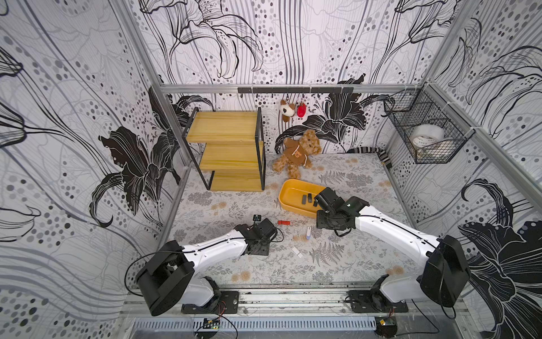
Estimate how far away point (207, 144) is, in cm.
105.8
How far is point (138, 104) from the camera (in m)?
0.816
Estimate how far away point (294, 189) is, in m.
1.062
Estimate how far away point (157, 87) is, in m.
0.917
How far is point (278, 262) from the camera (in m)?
0.845
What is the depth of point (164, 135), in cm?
100.9
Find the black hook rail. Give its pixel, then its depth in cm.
(240, 89), 92.1 cm
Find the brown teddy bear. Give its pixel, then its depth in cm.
(298, 153), 112.2 cm
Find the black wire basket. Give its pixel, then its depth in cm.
(432, 128), 72.6 cm
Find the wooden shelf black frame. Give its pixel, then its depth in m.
(227, 149), 1.023 m
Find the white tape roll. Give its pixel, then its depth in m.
(421, 136), 0.794 m
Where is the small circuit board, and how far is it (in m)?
(215, 324), 0.740 m
